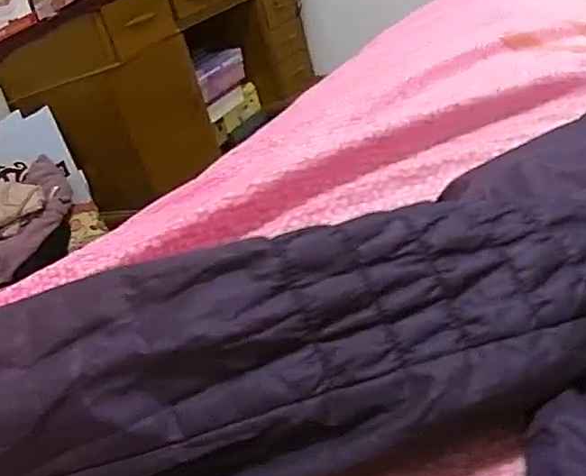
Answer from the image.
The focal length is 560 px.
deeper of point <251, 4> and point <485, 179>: point <251, 4>
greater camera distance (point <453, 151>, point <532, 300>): point <453, 151>
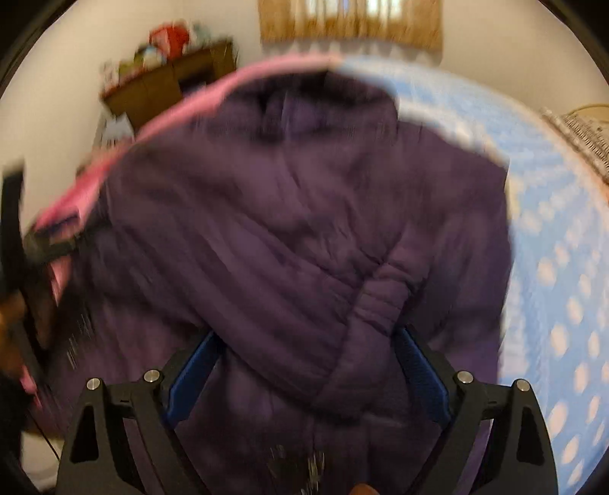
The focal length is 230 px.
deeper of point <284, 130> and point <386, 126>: point <284, 130>
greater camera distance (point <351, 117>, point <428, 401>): point <351, 117>
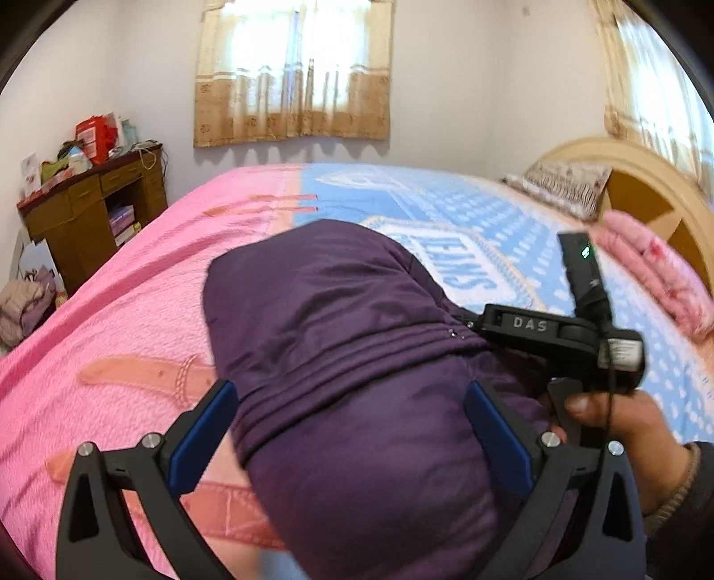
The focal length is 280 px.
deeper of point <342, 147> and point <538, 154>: point <342, 147>
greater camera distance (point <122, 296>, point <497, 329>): point <122, 296>
